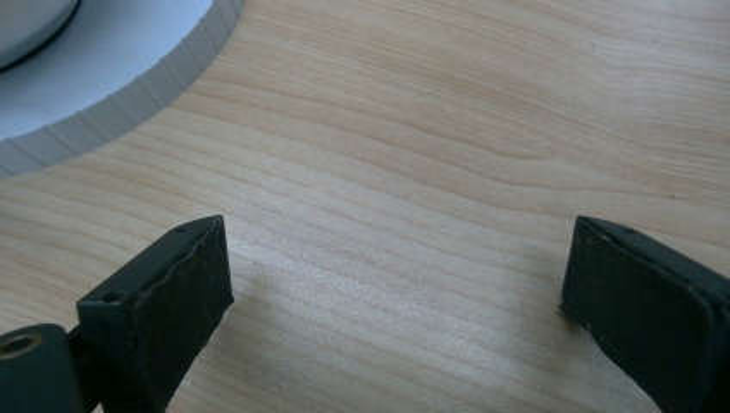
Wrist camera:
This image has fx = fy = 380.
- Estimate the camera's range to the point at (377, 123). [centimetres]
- 12.5 cm.
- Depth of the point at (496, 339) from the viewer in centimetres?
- Depth: 9.6 cm.
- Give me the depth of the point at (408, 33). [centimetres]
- Its depth is about 14.3 cm.
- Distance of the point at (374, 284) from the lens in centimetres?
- Maybe 10.3 cm.
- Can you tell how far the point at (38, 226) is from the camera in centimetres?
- About 11.3 cm from the camera.
